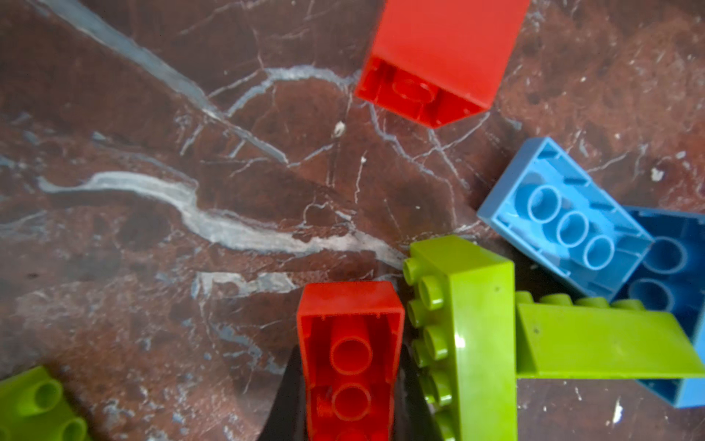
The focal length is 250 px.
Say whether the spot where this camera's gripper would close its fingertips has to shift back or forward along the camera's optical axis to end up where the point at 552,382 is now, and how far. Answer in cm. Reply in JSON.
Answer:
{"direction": "forward", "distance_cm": 2.5}

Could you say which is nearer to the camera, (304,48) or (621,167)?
(304,48)

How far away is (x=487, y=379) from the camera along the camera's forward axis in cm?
7.4

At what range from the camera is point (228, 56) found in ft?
0.259

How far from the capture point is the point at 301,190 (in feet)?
0.292

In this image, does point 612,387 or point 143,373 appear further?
point 612,387

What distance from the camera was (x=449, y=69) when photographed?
0.058 m

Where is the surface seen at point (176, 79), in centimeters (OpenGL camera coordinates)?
(-5.5, 4.2, -7.8)

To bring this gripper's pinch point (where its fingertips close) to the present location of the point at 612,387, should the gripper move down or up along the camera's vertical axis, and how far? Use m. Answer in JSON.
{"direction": "down", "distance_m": 0.028}

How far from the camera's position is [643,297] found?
0.327 ft

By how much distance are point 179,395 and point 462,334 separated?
108 millimetres

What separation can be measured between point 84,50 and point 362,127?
0.087 m

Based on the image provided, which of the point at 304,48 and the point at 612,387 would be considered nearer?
the point at 304,48

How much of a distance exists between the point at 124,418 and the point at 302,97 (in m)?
0.132

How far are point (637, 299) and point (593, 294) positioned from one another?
1.5 centimetres

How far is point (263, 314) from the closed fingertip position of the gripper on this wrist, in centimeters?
3.7

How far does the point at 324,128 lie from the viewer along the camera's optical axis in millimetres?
86

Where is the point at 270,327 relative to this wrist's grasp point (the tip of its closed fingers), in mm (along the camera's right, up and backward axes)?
(-31, 11, -2)

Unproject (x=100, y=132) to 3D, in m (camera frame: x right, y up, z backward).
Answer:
(-0.079, 0.026, -0.078)

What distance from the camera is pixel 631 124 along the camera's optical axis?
10.1 centimetres

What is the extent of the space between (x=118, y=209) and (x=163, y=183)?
1.7 cm

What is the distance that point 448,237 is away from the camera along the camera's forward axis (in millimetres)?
93

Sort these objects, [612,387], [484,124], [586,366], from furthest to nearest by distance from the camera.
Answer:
[612,387] → [484,124] → [586,366]

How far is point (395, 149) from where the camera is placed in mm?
91

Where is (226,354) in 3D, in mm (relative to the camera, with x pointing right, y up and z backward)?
(-49, -49, -96)

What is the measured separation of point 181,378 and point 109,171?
75 mm

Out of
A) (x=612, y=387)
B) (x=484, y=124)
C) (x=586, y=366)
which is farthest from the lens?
(x=612, y=387)
